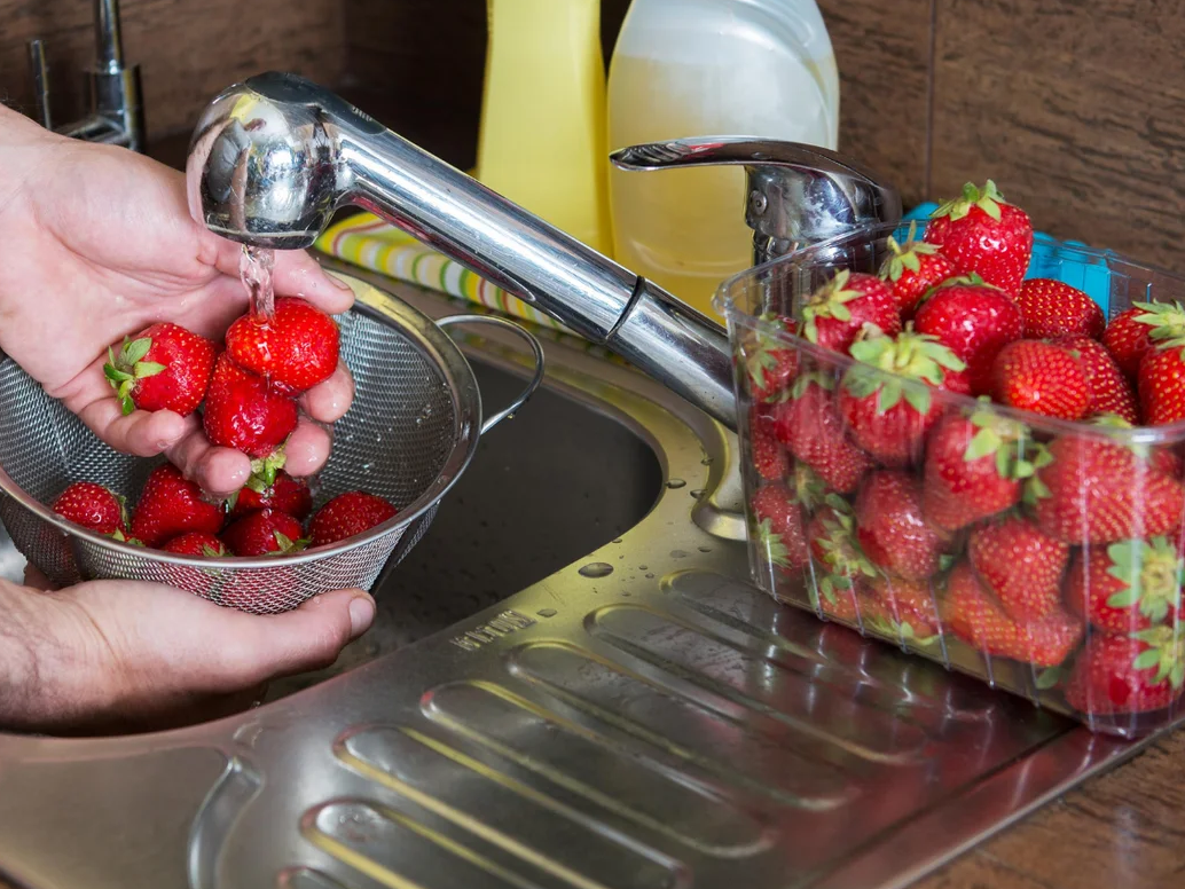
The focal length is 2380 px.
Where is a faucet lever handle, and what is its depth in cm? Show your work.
Location: (782, 188)
Edges: (614, 152), (902, 214)
Size in pixels = sqrt((902 - 614)^2 + (214 - 152)^2) = 295 px
Real size ≈ 11.1 cm
Depth = focal length * real size / size in pixels = 2380 * 11.1 / 295 = 89.6 cm
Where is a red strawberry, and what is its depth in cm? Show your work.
Location: (1103, 493)
Edges: (1028, 482), (1182, 504)
Size in pixels = sqrt((1182 - 1028)^2 + (504 - 482)^2) = 156 px
Real size ≈ 4.8 cm
Depth = focal length * real size / size in pixels = 2380 * 4.8 / 156 = 73.2 cm
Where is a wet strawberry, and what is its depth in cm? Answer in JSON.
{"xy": [1127, 584], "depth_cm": 74.4}
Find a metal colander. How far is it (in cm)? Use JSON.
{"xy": [369, 457], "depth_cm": 102.7}
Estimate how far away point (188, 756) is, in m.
0.779
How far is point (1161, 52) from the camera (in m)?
1.003
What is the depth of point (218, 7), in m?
1.289
